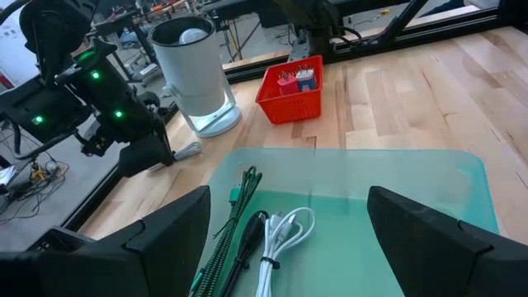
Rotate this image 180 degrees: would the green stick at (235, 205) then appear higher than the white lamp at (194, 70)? yes
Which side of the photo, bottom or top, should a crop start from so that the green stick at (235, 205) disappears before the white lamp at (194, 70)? bottom
